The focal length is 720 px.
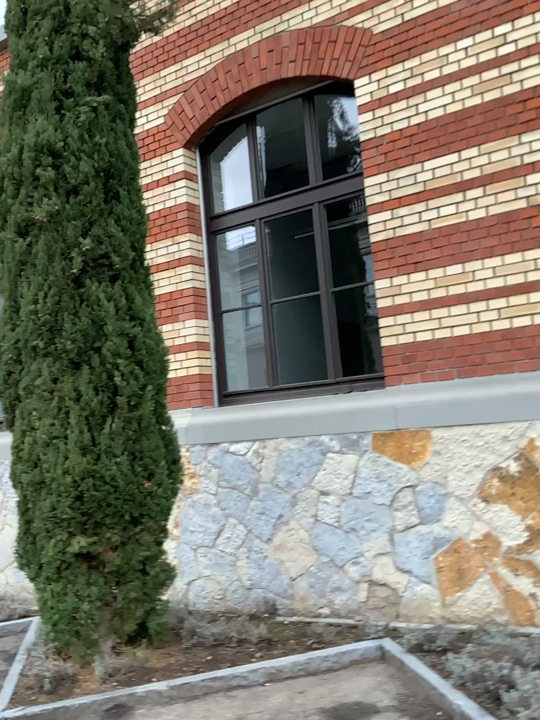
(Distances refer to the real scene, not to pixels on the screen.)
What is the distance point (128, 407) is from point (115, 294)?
72 cm

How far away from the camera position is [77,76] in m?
4.64

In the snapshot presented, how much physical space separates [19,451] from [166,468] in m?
0.94

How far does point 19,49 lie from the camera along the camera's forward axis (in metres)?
4.74

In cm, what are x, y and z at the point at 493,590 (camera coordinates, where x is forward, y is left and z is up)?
(455, -137, -142)

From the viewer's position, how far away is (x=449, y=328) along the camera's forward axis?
5005mm

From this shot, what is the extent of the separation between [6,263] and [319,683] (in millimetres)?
3188

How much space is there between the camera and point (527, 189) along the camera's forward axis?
4.68 meters

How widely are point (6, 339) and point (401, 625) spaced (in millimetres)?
3118

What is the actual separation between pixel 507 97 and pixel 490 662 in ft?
11.3

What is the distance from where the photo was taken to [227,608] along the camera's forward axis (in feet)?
16.4

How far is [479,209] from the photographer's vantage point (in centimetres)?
488

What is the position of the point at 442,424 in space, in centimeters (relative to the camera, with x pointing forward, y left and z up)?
(472, -111, -41)

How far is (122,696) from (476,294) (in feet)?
10.9

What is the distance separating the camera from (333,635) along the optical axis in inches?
185

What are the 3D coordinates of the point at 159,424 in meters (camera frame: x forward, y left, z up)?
(4.78, 0.73, -0.42)

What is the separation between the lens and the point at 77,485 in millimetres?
4488

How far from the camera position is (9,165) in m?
4.60
